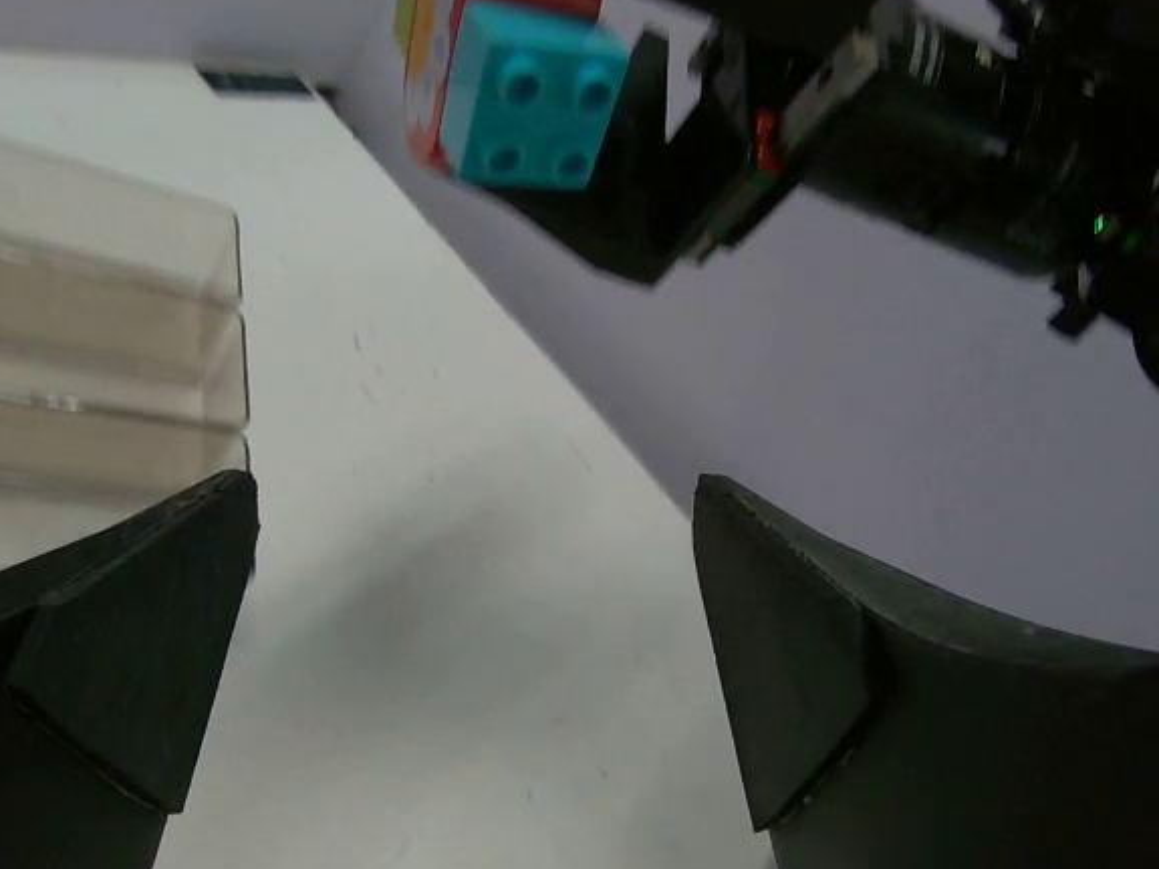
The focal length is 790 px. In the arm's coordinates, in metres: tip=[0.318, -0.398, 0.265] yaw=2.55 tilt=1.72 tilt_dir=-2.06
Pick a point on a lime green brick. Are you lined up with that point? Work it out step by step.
Lime green brick: at (408, 7)
Going straight down, the gripper lands: below the picture
Error right in the picture ≈ -0.046 m
Error up in the picture ≈ 0.117 m
Picture right, in the arm's axes = (cos(yaw), sin(yaw)) = (cos(2.55), sin(2.55)) = (-0.830, 0.558)
Picture up, in the arm's axes = (-sin(yaw), cos(yaw)) = (-0.558, -0.830)
Move = error right × picture right + error up × picture up = -0.046 × (-0.830, 0.558) + 0.117 × (-0.558, -0.830) = (-0.027, -0.123) m
Target = tip + move = (0.318, -0.398) + (-0.027, -0.123) = (0.291, -0.521) m
Distance to move = √((-0.027)² + (-0.123)²) = 0.126 m
Lined up (within 0.02 m)? 0.126 ≥ 0.02, so no
